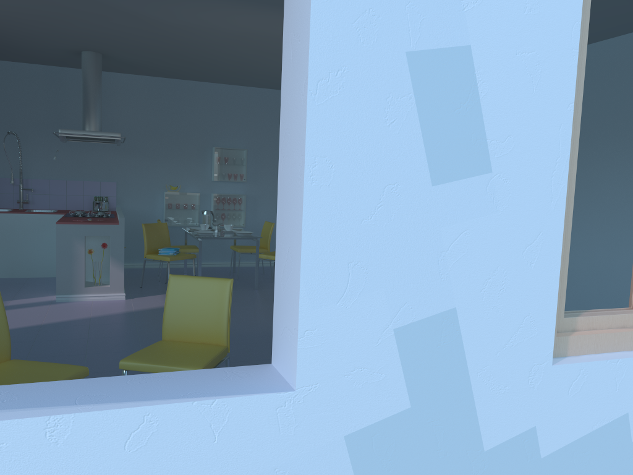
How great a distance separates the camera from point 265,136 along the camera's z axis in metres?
7.70

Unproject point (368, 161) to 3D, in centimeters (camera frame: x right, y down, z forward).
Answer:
(12, -18, 127)

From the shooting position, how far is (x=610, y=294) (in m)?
4.25

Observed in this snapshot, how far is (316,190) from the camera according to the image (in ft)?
4.04

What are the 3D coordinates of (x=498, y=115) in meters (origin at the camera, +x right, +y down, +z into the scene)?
(0.46, -0.31, 1.39)

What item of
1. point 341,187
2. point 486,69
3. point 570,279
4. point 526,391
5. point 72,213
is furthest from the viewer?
point 72,213

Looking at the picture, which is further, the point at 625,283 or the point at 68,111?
the point at 68,111

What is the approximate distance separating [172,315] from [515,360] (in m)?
1.82

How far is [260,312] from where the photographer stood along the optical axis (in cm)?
506

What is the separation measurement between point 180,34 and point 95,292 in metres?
2.55

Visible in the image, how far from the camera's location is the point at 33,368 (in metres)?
2.29

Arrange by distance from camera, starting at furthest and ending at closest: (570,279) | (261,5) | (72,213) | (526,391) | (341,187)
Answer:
(72,213)
(570,279)
(261,5)
(526,391)
(341,187)

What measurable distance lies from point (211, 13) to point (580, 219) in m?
3.45

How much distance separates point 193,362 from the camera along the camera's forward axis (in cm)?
243

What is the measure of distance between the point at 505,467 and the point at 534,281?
524mm

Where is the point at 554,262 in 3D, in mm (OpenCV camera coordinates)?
(651, 69, 1501)

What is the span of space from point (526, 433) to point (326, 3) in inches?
49.0

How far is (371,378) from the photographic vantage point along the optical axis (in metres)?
1.33

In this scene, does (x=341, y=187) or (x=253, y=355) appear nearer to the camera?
(x=341, y=187)

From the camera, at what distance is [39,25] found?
16.0ft

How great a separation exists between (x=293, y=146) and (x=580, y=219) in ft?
13.1

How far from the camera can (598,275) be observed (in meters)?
4.36

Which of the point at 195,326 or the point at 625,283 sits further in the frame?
the point at 625,283
